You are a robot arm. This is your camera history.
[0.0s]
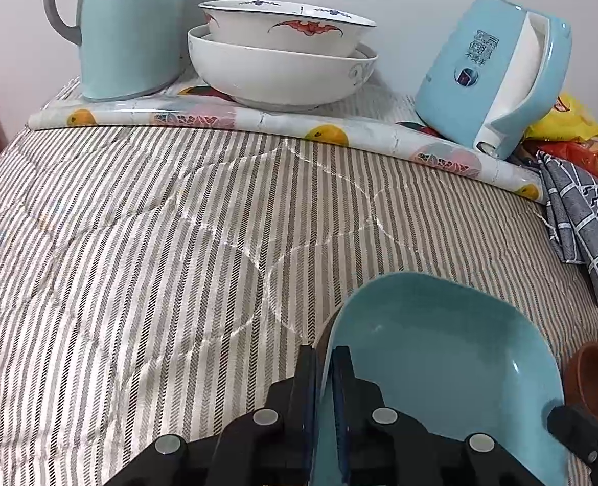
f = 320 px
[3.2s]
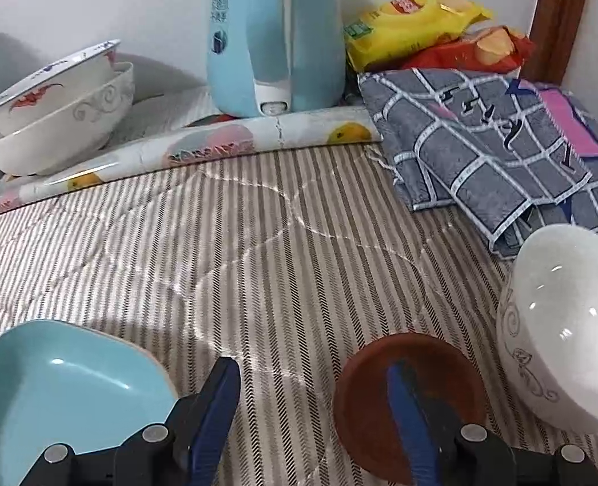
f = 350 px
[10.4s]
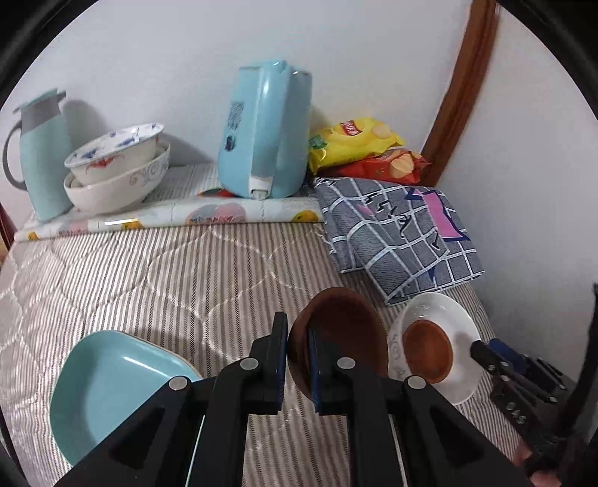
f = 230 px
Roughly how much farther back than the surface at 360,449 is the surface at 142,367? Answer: around 118 millimeters
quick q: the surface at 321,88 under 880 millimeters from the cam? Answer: yes
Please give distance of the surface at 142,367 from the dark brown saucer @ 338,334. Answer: around 177 millimeters
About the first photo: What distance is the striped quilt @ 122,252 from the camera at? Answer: around 183 millimeters
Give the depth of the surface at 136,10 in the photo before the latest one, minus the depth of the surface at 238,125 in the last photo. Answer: 72 millimeters
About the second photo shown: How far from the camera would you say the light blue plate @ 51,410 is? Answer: around 152 millimeters
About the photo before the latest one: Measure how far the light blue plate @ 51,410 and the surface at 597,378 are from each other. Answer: around 334 millimeters
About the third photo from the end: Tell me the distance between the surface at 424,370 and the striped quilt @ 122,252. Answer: around 194 millimeters
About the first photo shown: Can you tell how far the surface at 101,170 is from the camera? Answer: around 223 millimeters
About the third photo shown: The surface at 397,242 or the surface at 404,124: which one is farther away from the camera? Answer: the surface at 404,124
